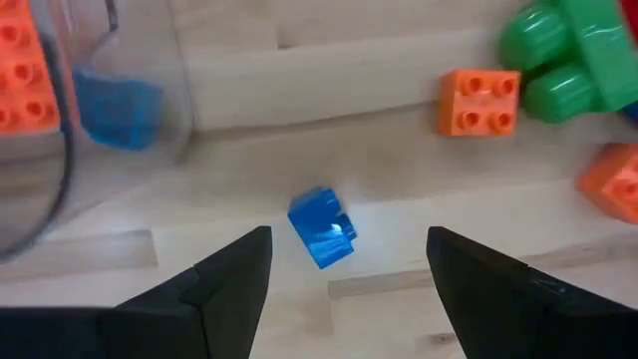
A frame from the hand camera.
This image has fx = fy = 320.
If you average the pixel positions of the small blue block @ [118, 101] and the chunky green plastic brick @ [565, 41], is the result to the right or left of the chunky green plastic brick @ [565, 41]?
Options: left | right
left
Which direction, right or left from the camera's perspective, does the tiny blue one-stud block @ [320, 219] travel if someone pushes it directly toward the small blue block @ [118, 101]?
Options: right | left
left
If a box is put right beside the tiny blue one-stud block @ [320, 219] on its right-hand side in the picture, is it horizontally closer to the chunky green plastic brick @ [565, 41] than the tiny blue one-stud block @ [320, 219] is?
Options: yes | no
yes
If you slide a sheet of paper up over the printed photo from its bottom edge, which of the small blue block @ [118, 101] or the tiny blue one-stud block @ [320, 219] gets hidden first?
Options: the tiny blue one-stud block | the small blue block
the tiny blue one-stud block
